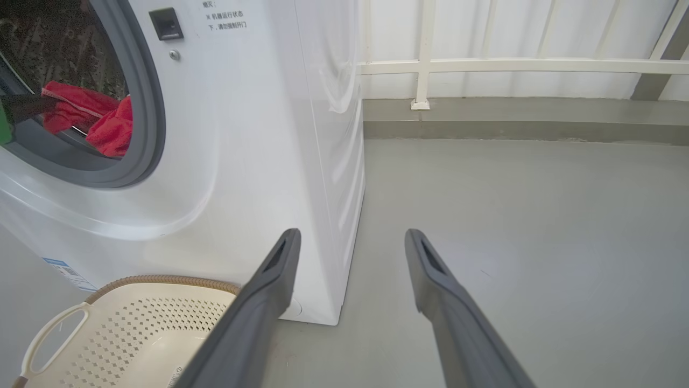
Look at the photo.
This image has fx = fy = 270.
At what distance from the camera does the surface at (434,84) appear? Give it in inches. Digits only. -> 39.8
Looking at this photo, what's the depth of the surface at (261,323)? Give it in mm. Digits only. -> 64
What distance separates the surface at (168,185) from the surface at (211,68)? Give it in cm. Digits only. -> 17.7
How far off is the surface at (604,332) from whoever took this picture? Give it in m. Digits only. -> 0.389
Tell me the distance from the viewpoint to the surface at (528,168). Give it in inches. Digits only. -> 29.3
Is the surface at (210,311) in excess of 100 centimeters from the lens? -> no
